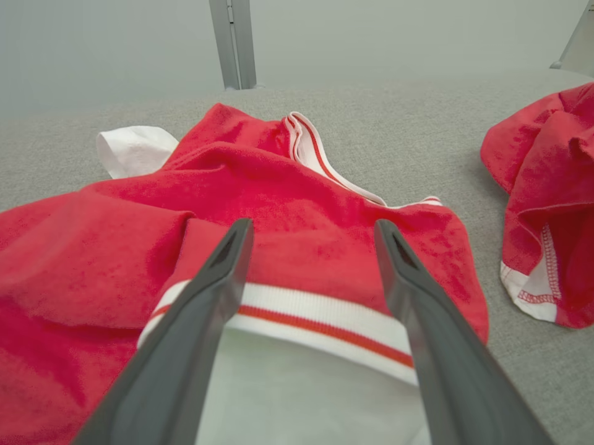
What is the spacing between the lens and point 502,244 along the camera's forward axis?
0.19 metres

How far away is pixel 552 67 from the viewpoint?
34.81 inches

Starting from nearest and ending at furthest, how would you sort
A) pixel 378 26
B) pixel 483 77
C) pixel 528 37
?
pixel 483 77 → pixel 378 26 → pixel 528 37

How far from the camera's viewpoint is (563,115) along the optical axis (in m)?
0.19

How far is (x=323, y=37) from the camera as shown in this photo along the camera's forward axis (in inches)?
25.80

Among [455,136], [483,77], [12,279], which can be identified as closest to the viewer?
[12,279]

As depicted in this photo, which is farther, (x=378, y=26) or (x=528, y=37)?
(x=528, y=37)

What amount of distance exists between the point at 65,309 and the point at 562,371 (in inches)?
9.43

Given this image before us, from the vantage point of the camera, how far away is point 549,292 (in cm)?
17.3

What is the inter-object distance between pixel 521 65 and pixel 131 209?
1.13m

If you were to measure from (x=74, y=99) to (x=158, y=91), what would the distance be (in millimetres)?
165

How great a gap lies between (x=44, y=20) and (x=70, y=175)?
483 mm

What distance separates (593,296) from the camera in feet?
0.50

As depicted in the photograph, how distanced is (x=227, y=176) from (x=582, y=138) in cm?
18.9

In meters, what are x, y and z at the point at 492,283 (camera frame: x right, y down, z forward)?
(0.120, 0.038, 0.181)

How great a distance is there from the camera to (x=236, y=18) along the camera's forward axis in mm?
588

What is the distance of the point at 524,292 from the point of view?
174 millimetres

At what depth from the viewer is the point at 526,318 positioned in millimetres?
169

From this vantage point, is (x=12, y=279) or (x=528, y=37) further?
(x=528, y=37)

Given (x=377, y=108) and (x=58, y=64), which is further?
(x=58, y=64)

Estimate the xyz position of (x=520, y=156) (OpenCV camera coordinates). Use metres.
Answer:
(0.159, -0.047, 0.206)

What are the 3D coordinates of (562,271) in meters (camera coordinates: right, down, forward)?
(0.157, 0.029, 0.171)

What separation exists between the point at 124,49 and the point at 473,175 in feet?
2.14
